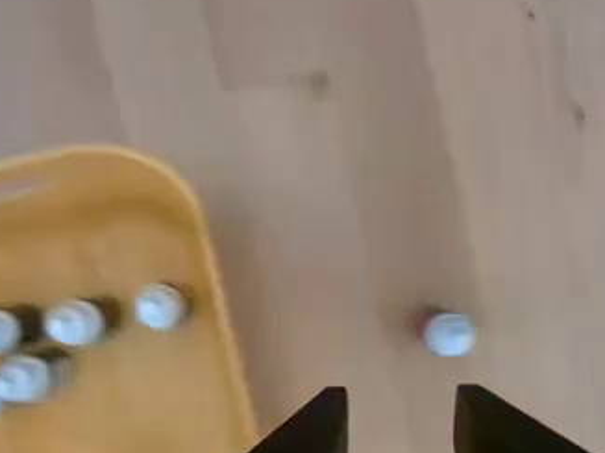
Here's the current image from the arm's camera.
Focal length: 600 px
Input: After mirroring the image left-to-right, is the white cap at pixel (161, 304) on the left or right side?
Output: right
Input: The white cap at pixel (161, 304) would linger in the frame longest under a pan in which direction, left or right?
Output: left
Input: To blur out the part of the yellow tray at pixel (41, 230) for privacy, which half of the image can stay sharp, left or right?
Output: right
